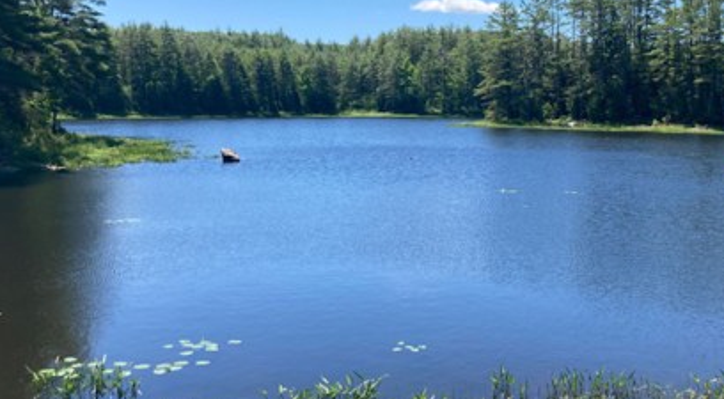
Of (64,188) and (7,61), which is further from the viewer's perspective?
(7,61)

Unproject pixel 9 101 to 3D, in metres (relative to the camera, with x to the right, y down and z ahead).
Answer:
(-23.86, -6.67, 52.11)

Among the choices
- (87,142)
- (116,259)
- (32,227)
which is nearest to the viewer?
(116,259)

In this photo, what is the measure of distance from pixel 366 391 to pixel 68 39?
5802 cm

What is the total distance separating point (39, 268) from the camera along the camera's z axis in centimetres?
2240

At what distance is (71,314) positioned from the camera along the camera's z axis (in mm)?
18106

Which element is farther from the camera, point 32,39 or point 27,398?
point 32,39

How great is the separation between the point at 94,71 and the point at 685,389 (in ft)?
210

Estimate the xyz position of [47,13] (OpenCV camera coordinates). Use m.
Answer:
(-27.19, -16.17, 65.85)

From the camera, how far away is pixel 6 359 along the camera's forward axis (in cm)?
1492

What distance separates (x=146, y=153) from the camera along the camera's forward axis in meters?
59.0

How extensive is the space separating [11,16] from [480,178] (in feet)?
99.3

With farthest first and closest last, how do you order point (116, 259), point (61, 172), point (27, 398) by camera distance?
point (61, 172), point (116, 259), point (27, 398)

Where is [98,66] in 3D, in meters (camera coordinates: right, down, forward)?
(-23.37, -11.88, 67.66)

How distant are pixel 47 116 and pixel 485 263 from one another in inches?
1912

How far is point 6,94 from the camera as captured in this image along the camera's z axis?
51.4 meters

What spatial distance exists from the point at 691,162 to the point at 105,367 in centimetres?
4833

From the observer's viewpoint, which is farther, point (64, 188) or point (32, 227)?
point (64, 188)

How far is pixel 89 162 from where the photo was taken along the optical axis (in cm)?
5200

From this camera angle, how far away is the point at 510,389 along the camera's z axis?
43.0 feet

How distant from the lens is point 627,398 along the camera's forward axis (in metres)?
12.6

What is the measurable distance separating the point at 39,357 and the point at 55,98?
169 feet

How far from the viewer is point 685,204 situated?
33.7m
